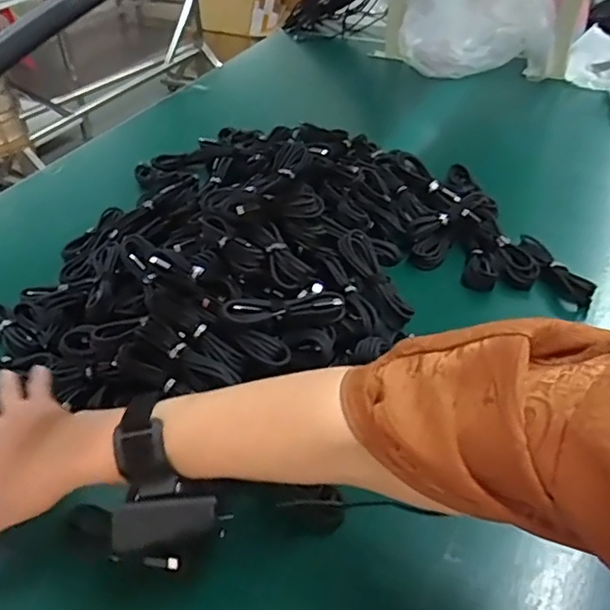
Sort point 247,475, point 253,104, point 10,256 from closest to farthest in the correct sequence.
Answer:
point 247,475 → point 10,256 → point 253,104

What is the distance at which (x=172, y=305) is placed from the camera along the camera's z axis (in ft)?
1.761

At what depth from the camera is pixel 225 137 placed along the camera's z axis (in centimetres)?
97.6

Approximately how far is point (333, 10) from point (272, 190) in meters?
0.948

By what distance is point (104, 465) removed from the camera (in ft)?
1.355

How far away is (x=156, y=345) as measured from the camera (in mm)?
527

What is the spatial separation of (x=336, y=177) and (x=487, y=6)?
691mm

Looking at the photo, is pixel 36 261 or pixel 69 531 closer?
pixel 69 531

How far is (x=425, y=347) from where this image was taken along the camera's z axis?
0.359 meters

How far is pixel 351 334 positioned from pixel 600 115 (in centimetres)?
73.5

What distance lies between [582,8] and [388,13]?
43.4cm

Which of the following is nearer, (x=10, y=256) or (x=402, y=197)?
(x=402, y=197)

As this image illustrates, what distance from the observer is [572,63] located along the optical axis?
45.31 inches

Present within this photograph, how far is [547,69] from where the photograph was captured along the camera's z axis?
45.57 inches

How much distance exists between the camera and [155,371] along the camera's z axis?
51.7cm

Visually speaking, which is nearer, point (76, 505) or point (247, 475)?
point (247, 475)

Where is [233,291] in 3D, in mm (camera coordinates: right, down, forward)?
(-70, -13, 585)

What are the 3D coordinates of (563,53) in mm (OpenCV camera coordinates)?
(489, -478, 1152)

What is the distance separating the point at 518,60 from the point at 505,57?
2.6 centimetres

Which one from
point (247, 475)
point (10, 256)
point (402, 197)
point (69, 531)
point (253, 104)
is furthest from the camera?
point (253, 104)

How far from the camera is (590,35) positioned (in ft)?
3.756

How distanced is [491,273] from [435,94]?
24.07 inches

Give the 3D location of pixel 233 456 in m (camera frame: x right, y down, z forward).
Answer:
(-0.048, 0.099, 0.408)
